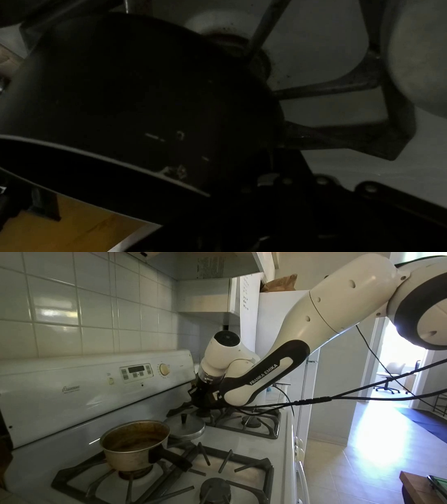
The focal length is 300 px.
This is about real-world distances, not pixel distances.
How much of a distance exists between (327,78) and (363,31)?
50 millimetres

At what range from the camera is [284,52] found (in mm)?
221

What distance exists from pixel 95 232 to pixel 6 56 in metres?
0.27

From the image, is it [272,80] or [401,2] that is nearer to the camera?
[401,2]

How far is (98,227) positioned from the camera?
0.45m

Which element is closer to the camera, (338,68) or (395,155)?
(338,68)

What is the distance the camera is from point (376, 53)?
0.18 metres

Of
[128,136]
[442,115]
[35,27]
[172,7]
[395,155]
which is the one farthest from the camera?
[395,155]

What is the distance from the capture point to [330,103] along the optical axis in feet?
0.84

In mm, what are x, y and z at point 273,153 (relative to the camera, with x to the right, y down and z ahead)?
(27, 15, 160)

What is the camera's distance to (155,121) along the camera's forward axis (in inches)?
4.83

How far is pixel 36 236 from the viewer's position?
0.39m

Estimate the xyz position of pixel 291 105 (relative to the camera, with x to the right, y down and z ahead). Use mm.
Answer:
(62, -19, 272)

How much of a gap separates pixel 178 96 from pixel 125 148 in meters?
0.03

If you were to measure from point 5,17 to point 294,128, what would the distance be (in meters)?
0.25

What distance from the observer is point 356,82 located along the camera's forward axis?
18.9 centimetres

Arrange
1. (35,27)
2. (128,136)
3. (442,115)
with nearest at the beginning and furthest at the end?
(128,136) < (442,115) < (35,27)

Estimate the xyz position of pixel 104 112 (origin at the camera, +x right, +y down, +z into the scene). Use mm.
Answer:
(-47, -5, 120)

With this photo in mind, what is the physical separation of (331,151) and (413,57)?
174 millimetres

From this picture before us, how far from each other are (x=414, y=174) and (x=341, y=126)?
109mm

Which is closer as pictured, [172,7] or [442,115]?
[442,115]

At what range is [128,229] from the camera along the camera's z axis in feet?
1.59

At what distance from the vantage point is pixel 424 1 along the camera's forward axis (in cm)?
12.5
